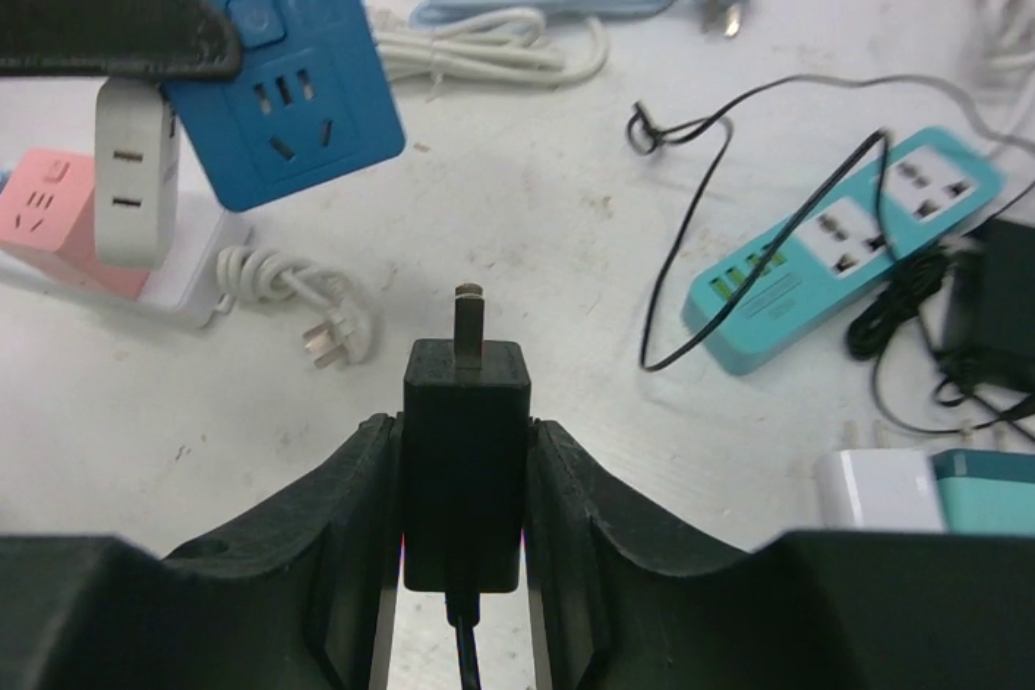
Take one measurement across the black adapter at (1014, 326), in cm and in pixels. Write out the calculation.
Actual span ≈ 7.7 cm
Edges: (1011, 388), (1020, 224)
Span in the image = √((1020 - 1011)² + (388 - 224)²) = 164 px
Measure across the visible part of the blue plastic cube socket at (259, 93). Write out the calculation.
Actual span ≈ 5.7 cm
Edges: (182, 121), (376, 52)
Span in the image = √((376 - 182)² + (121 - 52)²) = 206 px
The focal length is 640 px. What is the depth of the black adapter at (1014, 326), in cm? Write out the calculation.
Distance from the camera = focal length × actual span / span in the image = 640 × 7.7 / 164 = 30.0 cm
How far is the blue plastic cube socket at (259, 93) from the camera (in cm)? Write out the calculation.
Distance from the camera = focal length × actual span / span in the image = 640 × 5.7 / 206 = 17.7 cm
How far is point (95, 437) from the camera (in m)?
0.38
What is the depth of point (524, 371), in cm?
13.1
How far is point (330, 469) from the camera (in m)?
0.11
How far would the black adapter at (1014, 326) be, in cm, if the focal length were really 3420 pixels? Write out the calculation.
Distance from the camera = focal length × actual span / span in the image = 3420 × 7.7 / 164 = 160.6 cm
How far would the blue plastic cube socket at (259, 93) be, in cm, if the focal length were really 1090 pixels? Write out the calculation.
Distance from the camera = focal length × actual span / span in the image = 1090 × 5.7 / 206 = 30.2 cm
